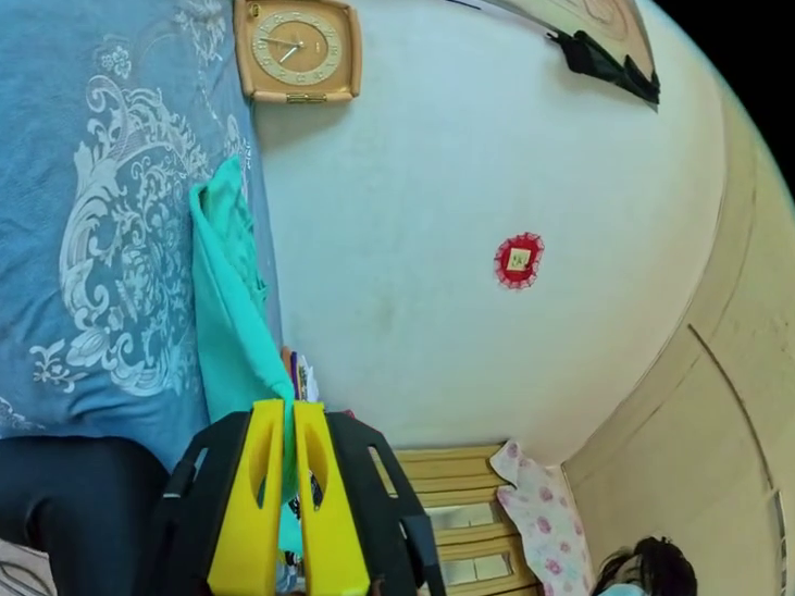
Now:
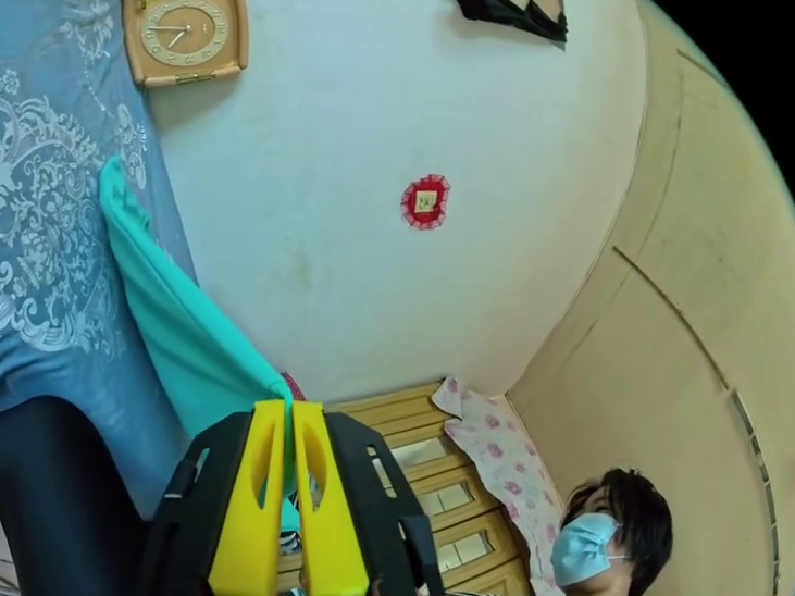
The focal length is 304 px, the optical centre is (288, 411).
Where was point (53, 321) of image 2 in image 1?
[149, 360]
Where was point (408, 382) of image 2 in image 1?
[469, 439]
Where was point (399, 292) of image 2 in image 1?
[478, 349]
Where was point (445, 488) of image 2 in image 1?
[485, 557]
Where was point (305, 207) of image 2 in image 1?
[399, 250]
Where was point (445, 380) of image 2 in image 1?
[506, 443]
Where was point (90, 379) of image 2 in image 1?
[179, 423]
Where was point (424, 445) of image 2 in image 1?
[473, 508]
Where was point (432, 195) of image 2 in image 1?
[525, 253]
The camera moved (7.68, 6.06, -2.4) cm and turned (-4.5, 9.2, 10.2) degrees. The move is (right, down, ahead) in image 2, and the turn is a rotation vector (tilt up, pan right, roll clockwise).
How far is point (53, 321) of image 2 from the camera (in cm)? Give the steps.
Match in image 1: (149, 360)
Lens distortion: too large to triangulate
Depth ≈ 28.3 cm
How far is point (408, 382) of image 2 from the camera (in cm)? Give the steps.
Match in image 1: (469, 439)
Lens distortion: too large to triangulate
Depth ≈ 236.2 cm
